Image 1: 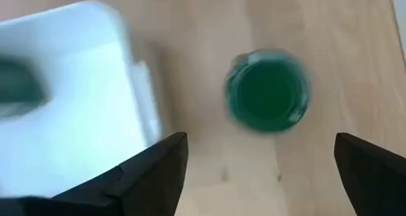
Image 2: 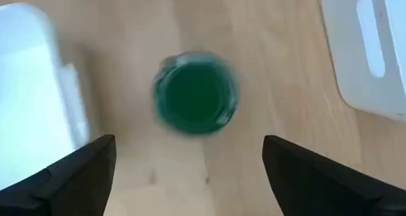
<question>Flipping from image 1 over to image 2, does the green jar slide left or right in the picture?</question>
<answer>left</answer>
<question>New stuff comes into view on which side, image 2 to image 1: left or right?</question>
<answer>left</answer>
